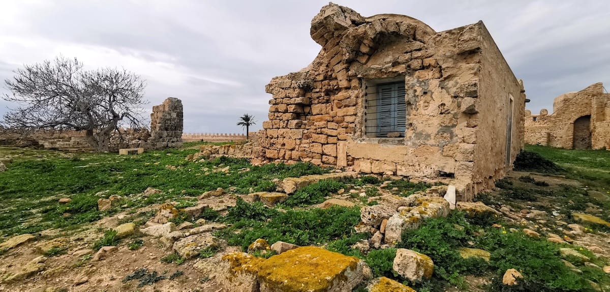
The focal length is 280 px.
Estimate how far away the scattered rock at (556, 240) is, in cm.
369.3
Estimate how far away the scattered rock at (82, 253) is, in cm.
344.1
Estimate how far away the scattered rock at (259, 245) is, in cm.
312.1
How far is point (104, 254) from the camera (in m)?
3.36
